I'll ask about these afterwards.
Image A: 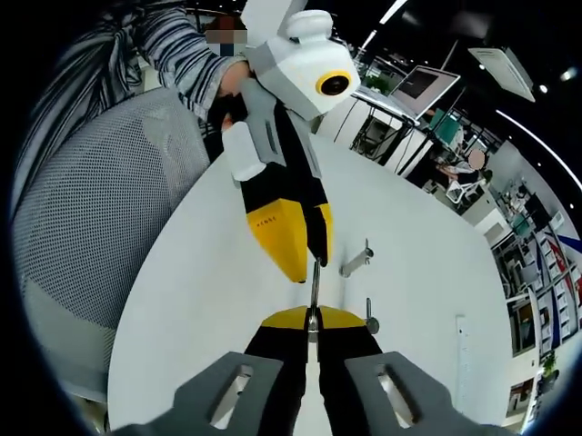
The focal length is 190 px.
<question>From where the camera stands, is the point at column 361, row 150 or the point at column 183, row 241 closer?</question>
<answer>the point at column 183, row 241</answer>
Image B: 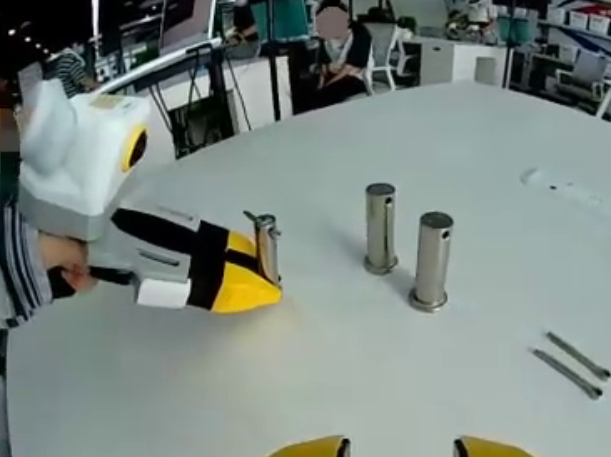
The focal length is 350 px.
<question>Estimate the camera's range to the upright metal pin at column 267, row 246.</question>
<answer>22.3 centimeters</answer>
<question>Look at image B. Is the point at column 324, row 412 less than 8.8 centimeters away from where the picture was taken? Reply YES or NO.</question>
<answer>NO</answer>
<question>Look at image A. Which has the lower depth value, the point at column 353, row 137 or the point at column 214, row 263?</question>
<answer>the point at column 214, row 263</answer>
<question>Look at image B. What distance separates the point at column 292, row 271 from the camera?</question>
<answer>27.2 centimeters</answer>
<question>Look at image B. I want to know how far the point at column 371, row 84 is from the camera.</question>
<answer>234.4 centimeters</answer>
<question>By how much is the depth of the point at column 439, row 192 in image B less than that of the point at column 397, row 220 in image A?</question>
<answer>5.6 centimeters</answer>
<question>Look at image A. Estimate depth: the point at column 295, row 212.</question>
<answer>10.5 centimeters</answer>
